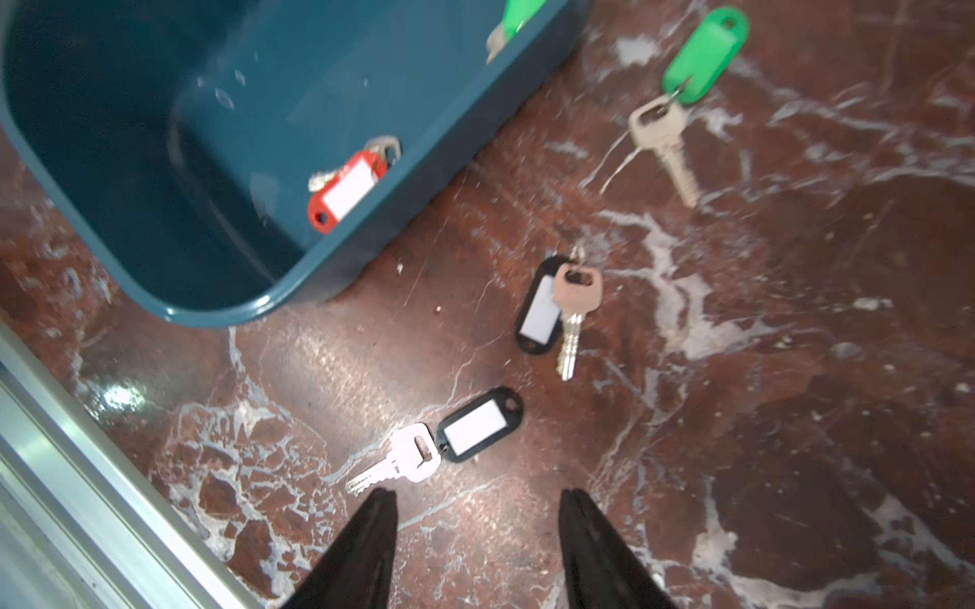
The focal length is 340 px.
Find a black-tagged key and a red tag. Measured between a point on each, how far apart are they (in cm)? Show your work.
Black-tagged key: at (489, 417), depth ≈ 17.3 cm
Red tag: at (336, 199), depth ≈ 17.8 cm
Gap across the image ≈ 13.1 cm
Depth gap = 17.8 - 17.3 = 0.5 cm
Straight-line distance = √(gap across the image² + depth gap²) = √(13.1² + 0.5²) = 13.1 cm
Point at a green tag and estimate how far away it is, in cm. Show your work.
Location: (719, 36)
Opposite edges: (688, 40), (725, 68)
Apparent span = √((725 - 688)² + (68 - 40)²) = 46 px
True span ≈ 2.2 cm
Distance from the camera = focal length · true span / apparent span = 340 · 2.2 / 46 = 16.3 cm
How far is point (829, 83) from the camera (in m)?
0.16
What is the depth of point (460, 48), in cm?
17.7
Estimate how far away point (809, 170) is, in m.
0.16
